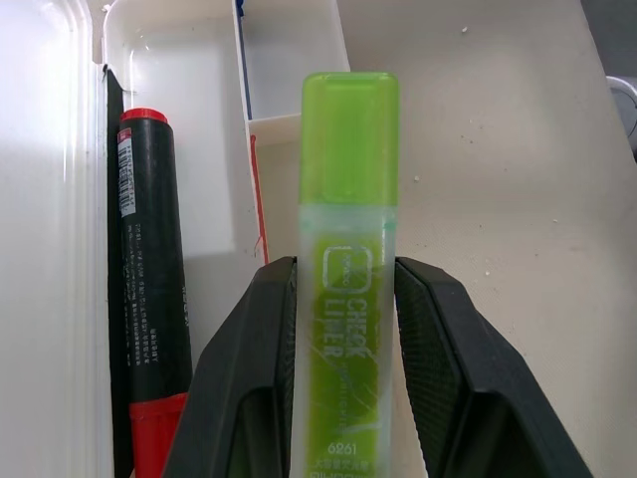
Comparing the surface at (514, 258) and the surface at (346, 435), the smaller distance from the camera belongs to the surface at (346, 435).
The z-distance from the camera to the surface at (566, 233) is 0.146 m.
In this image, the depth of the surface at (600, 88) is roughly 0.163 m.
